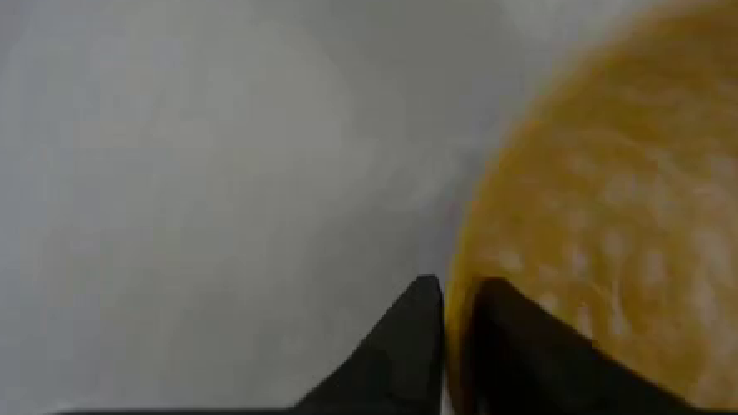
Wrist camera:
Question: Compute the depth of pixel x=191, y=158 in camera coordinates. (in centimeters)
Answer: 14.9 cm

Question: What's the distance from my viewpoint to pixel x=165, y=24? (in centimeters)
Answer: 15.1 cm

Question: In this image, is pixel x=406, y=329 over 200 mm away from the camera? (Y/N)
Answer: N

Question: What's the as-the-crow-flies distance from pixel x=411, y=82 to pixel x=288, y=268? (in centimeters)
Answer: 6.1 cm

